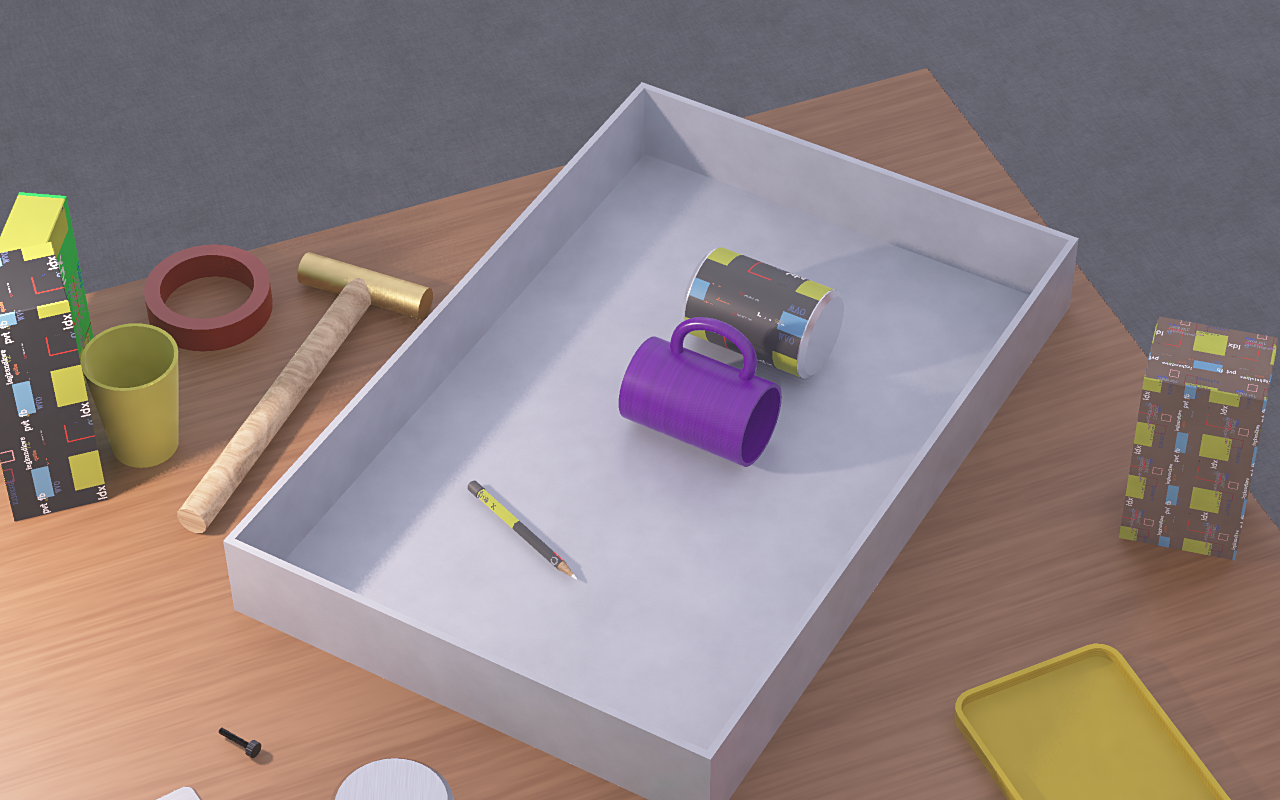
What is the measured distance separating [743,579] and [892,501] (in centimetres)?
12.9

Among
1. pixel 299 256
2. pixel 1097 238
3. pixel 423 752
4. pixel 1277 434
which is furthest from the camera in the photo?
pixel 1097 238

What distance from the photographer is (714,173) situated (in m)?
2.50

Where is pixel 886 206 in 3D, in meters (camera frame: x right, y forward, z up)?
(0.202, 2.416, 0.159)

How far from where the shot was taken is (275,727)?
2089 mm

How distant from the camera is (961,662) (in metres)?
2.13

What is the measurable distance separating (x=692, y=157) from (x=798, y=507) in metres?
0.40

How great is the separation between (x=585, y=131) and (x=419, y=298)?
1.21m

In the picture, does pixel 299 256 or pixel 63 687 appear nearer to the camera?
pixel 63 687

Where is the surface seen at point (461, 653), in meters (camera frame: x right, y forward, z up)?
(-0.124, 2.046, -0.176)

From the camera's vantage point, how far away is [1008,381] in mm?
2303

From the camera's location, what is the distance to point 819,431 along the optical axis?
90.09 inches

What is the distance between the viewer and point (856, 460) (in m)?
2.27

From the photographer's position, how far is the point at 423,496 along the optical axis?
2243mm

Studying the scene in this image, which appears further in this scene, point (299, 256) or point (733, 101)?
point (733, 101)

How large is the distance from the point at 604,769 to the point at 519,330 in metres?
0.46

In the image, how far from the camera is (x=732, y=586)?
2176mm

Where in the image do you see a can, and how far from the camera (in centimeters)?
[766,310], 229.0 centimeters
